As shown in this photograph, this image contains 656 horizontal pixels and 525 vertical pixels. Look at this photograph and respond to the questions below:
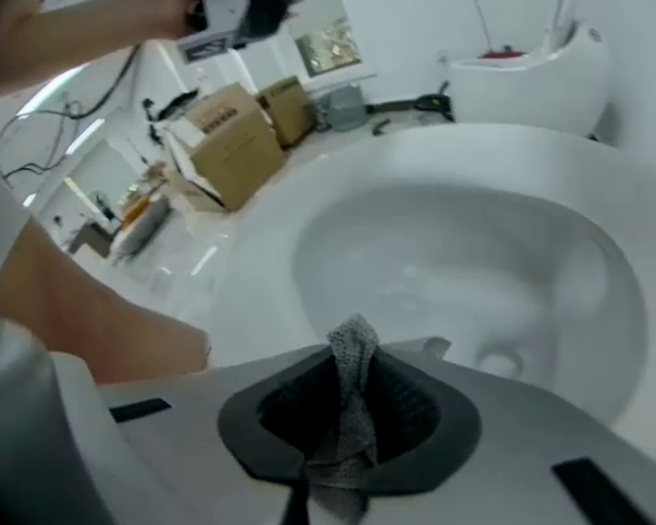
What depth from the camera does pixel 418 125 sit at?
112.9cm

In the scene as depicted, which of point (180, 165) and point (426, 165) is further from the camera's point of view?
point (180, 165)

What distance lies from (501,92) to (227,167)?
141.3 centimetres

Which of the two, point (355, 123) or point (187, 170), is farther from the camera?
point (355, 123)

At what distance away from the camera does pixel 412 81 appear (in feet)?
3.725

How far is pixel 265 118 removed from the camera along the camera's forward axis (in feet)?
3.918

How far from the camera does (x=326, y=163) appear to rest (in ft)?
0.722

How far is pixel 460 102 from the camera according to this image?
0.597 metres

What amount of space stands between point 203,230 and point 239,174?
1.683ft

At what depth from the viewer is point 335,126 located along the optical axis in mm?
1507

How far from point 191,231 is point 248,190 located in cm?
64.8

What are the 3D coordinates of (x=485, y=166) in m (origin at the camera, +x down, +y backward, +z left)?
(-0.089, -0.141, -0.146)

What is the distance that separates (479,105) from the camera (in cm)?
51.8

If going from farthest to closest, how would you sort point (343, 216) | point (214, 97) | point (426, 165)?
point (214, 97) → point (343, 216) → point (426, 165)

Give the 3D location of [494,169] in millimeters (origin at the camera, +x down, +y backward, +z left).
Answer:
(-85, -136, -152)

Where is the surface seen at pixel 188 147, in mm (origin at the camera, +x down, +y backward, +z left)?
(-597, -899, 772)

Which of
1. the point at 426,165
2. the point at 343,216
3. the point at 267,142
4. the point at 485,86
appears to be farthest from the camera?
the point at 267,142

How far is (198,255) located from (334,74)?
188.8 cm

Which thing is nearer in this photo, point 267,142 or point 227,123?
point 227,123

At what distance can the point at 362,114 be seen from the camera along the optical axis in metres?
1.421

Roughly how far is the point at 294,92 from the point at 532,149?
198.2 cm

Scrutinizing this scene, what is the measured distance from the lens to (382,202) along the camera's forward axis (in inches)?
8.04

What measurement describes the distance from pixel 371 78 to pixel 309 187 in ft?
6.083
